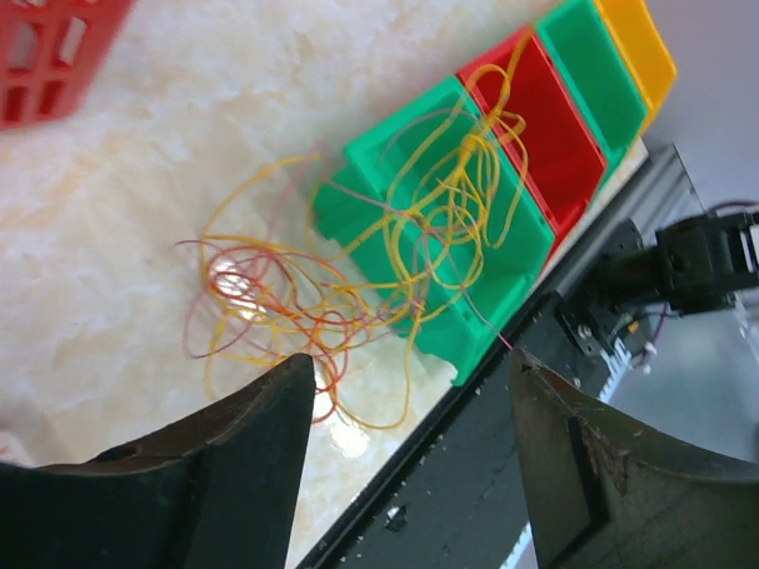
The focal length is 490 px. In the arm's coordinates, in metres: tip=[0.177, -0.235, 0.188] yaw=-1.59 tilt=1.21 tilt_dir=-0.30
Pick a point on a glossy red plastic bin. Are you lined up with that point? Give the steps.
Glossy red plastic bin: pixel (557, 131)
Going straight down, the gripper lands at: (235, 393)
Error right in the picture ≈ 0.248 m
Error up in the picture ≈ 0.238 m
Picture right, in the arm's axes = (cos(yaw), sin(yaw)) = (cos(-1.59), sin(-1.59)) = (-0.019, -1.000)
Picture up, in the arm's axes = (-sin(yaw), cos(yaw)) = (1.000, -0.019)
Move = error right × picture right + error up × picture up = 0.248 × (-0.019, -1.000) + 0.238 × (1.000, -0.019) = (0.233, -0.253) m
Target = tip + move = (0.177, -0.235) + (0.233, -0.253) = (0.410, -0.488) m
Length of the move = √(0.233² + (-0.253)²) = 0.344 m
Lined up (within 0.02 m)? 0.344 ≥ 0.02, so no
